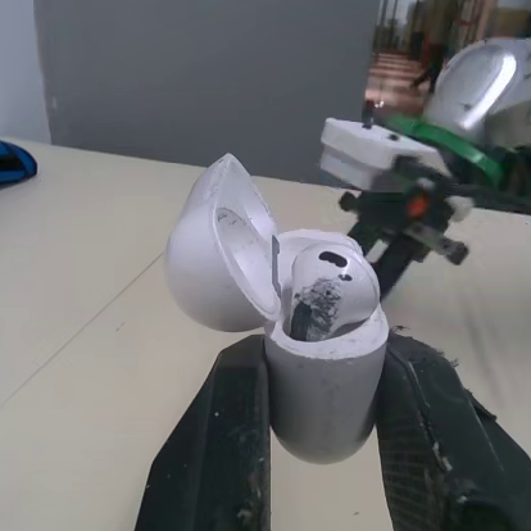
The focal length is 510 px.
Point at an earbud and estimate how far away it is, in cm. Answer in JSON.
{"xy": [335, 286], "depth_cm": 7.8}
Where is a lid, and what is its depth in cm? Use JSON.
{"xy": [221, 252], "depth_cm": 7.8}
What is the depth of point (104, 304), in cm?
38.0
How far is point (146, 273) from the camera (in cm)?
42.9
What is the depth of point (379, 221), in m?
0.309
